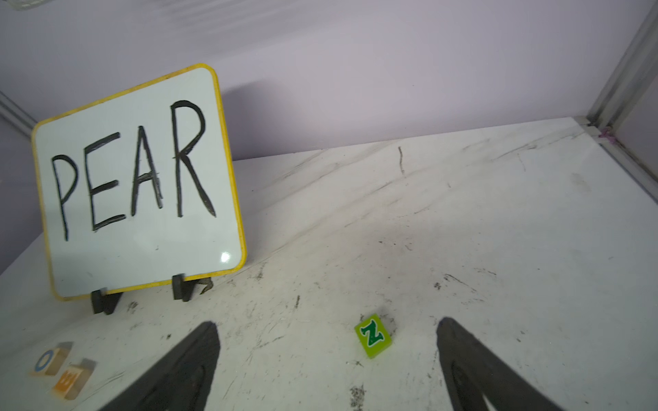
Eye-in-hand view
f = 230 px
With the whiteboard at (145, 221) as reference, camera depth of the green cube at (375, 340): closer.
The gripper backs away from the whiteboard at (145, 221) by moving to the right.
Looking at the green cube at (375, 340), you'd find the gripper off to the left in this shot.
In image terms, the vertical direction the whiteboard at (145, 221) must move to reach the green cube at (375, 340) is down.
